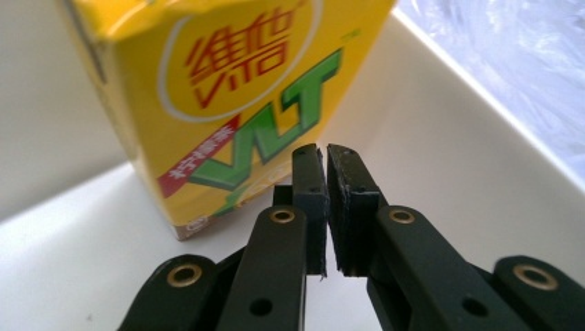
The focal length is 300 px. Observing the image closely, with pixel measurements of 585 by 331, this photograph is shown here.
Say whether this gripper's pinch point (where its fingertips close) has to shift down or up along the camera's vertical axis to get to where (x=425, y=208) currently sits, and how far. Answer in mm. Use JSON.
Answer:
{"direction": "down", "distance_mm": 22}

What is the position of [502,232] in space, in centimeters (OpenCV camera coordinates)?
(12.3, 3.9, 17.3)

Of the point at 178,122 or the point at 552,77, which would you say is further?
the point at 552,77

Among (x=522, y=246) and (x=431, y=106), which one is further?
(x=431, y=106)

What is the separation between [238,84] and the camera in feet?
0.202

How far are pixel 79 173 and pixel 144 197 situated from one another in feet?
0.092

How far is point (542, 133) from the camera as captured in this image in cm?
19.3

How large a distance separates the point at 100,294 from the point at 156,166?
0.277 ft

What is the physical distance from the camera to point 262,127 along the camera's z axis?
3.29 inches

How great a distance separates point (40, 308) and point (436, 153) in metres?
0.208

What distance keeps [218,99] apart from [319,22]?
0.026m

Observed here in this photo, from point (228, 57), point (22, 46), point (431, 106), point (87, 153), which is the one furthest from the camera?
point (431, 106)

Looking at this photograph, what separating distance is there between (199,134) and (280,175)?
0.058m

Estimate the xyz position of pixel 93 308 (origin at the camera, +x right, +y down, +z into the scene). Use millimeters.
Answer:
(-77, 55, 115)

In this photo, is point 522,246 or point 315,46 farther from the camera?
point 522,246

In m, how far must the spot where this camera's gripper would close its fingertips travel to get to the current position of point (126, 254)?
0.088

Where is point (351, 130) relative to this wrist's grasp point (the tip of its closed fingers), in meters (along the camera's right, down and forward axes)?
(0.025, -0.023, 0.067)

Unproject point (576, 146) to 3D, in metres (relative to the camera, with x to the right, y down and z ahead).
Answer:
(0.180, -0.012, 0.189)

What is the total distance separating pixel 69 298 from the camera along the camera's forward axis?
0.115 metres

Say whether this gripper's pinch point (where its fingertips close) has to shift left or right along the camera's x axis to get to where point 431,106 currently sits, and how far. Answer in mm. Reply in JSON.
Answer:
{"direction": "right", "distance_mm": 83}

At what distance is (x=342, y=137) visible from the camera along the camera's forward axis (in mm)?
176

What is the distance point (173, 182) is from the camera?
78 millimetres

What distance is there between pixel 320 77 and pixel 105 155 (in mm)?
104

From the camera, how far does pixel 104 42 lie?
4.0 centimetres

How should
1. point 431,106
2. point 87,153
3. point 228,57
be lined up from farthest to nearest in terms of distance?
point 431,106 > point 87,153 > point 228,57

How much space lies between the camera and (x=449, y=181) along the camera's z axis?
0.592 ft

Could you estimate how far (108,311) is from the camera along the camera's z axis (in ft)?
0.380
